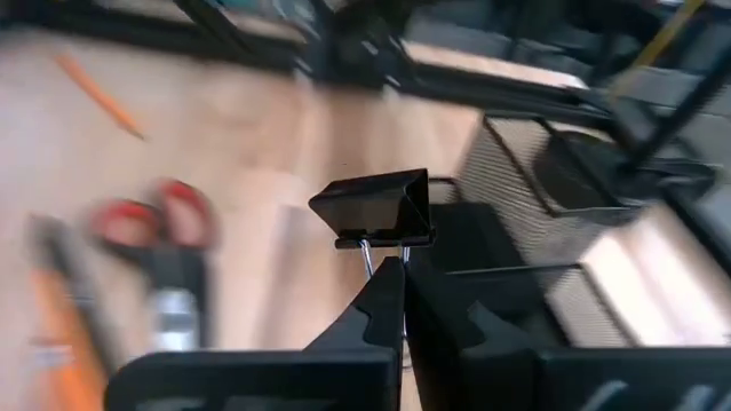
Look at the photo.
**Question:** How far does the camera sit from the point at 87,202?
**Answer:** around 26.8 cm

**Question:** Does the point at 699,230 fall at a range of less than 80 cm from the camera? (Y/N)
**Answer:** Y

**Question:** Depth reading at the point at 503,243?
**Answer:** around 25.2 cm

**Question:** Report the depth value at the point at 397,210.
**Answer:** around 10.2 cm

